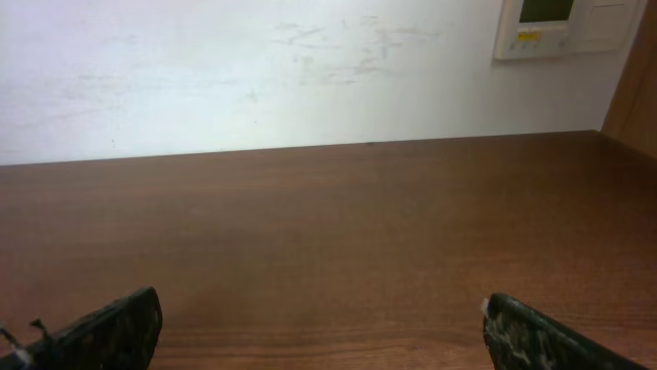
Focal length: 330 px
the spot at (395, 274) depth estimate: 0.334 m
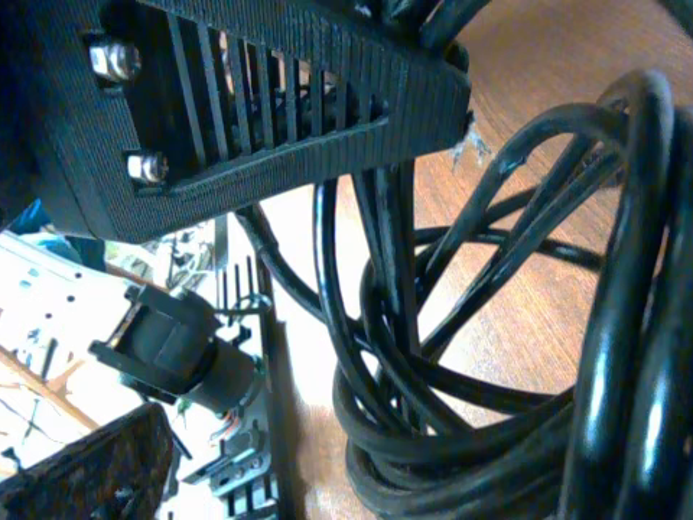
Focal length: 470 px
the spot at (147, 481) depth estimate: 0.087 m
